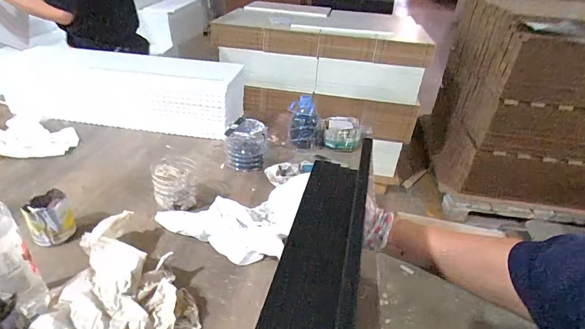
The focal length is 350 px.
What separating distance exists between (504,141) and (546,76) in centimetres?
41.0

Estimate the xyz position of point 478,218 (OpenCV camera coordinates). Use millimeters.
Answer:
(1176, 341, 2229)

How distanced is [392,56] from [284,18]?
967 mm

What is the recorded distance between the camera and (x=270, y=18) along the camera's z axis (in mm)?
2666

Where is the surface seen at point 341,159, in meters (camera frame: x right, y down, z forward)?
(0.141, -0.013, 1.015)

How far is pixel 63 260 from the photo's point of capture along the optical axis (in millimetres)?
629

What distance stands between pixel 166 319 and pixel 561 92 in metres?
2.19

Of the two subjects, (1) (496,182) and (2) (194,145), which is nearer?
(2) (194,145)

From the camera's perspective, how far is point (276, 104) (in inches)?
95.30

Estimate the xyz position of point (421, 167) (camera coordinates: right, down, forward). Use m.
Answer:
(0.919, 0.025, 2.508)

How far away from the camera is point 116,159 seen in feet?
2.99

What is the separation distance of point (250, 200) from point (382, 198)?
5.917ft

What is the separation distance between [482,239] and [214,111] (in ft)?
2.45

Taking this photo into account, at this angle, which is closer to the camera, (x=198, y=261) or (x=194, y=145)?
(x=198, y=261)

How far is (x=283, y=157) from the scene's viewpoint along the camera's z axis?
102.2 cm

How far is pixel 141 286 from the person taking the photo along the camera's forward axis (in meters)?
0.53

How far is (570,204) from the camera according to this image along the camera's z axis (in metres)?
2.16

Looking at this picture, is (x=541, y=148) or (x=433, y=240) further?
(x=541, y=148)

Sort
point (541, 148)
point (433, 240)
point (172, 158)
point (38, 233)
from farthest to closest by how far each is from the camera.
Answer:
1. point (541, 148)
2. point (172, 158)
3. point (38, 233)
4. point (433, 240)

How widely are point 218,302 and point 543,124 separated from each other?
2.13 metres

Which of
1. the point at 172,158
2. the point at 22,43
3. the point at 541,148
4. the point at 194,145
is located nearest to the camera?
the point at 172,158

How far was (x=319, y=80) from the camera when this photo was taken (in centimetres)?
219.0

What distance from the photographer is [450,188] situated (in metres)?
2.35
